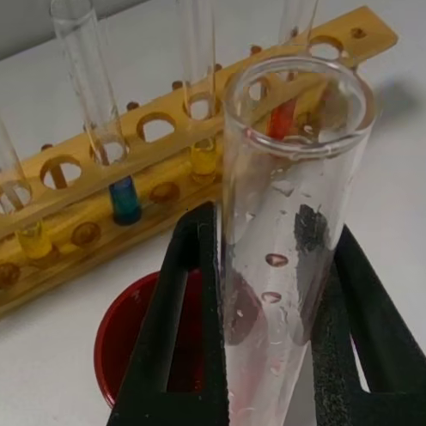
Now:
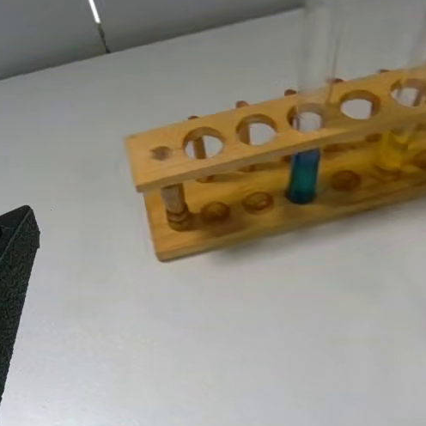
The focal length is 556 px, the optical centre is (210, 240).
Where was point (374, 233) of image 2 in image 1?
[43, 323]
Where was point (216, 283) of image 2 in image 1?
out of view
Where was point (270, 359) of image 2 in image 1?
out of view
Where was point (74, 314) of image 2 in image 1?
out of view
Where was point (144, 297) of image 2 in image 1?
out of view
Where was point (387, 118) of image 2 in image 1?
out of view
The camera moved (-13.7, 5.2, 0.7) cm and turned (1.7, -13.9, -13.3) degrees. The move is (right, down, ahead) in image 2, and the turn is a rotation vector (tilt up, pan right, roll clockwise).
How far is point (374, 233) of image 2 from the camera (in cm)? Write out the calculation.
In image 1: (43, 323)
Lens distortion: small
Corrected for the turn = (43, 323) rotated by (-1.7, 13.9, 13.3) degrees = (165, 312)
Shift in x = 165 - 374 = -209 px
Pixels from centre = 165 - 210 = -45 px
Depth = (focal length * move right - pixels from centre * move ahead) / shift = (556 * (-13.7) - (-45) * 0.7) / (-209) = (-7617.2 - (-31.5)) / (-209) = -7585.7 / (-209) = 36.3 cm
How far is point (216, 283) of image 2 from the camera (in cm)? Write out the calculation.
In image 1: out of view, so can't triangulate
Depth by eye ~ 35.7 cm
